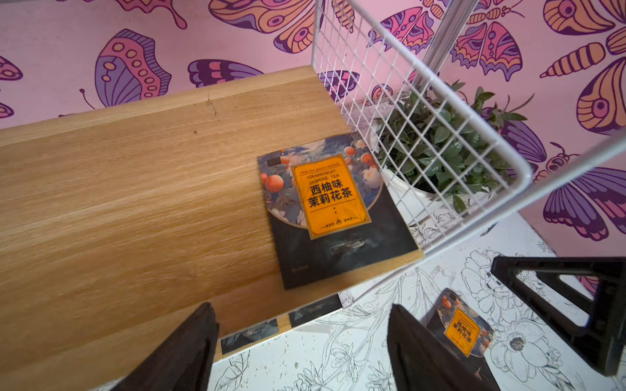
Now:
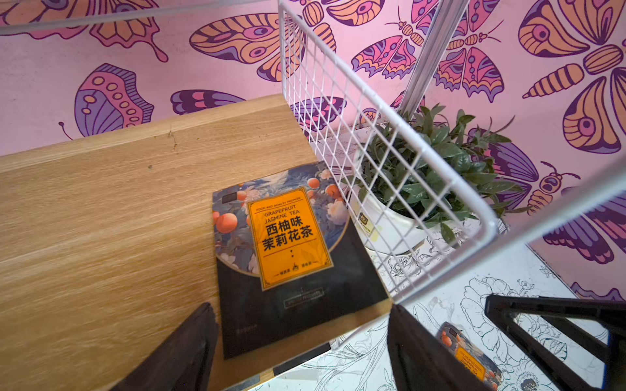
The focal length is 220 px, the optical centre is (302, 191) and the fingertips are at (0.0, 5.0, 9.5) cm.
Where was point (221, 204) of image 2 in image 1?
[267, 166]
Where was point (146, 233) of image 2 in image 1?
[202, 190]
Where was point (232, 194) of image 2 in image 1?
[276, 159]
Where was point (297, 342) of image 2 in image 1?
[343, 280]
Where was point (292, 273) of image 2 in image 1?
[336, 226]
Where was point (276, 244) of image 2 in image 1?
[320, 202]
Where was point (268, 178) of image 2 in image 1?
[307, 145]
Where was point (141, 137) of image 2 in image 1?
[182, 104]
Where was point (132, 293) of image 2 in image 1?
[198, 238]
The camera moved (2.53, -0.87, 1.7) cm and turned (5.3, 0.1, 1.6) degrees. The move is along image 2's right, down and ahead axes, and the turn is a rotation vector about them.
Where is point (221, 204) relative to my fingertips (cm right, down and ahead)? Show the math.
Same point in image 1: (267, 166)
Lens distortion: small
With the camera's turn undone = (267, 166) rotated by (-5.3, -0.1, -1.6) degrees = (266, 187)
Disparity in x = 266 − 221 = 45 px
Pixels from centre = 266 − 302 = -36 px
Depth = (focal length × move right − pixels from centre × move ahead) / disparity = (220 × 2.53 − (-36) × 1.7) / 45 = (556.6 − (-61.2)) / 45 = 617.8 / 45 = 13.7 cm
Right of the camera = (x − centre x) × depth / focal length = (221 − 302) × 13.7 / 220 = -5.0 cm
Down from the camera = (y − centre y) × depth / focal length = (204 − 191) × 13.7 / 220 = 0.8 cm
Offset = (right, down, depth) − fingertips = (-5.0, 0.8, 13.7) − (0.0, 5.0, 9.5) = (-5.0, -4.2, 4.2) cm
Between the fingers? no
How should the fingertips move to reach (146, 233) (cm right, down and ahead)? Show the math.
Same point in image 1: (202, 190)
Lens distortion: small
With the camera's turn undone = (202, 190) rotated by (-5.3, -0.1, -1.6) degrees = (201, 213)
Disparity in x = 201 − 146 = 55 px
Pixels from centre = 201 − 302 = -101 px
Depth = (focal length × move right − pixels from centre × move ahead) / disparity = (220 × 2.53 − (-101) × 1.7) / 55 = (556.6 − (-171.7)) / 55 = 728.3 / 55 = 13.2 cm
Right of the camera ≈ -9.4 cm
Down from the camera ≈ 2.4 cm
Offset = (right, down, depth) − fingertips = (-9.4, 2.4, 13.2) − (0.0, 5.0, 9.5) = (-9.4, -2.6, 3.7) cm
Between the fingers? no
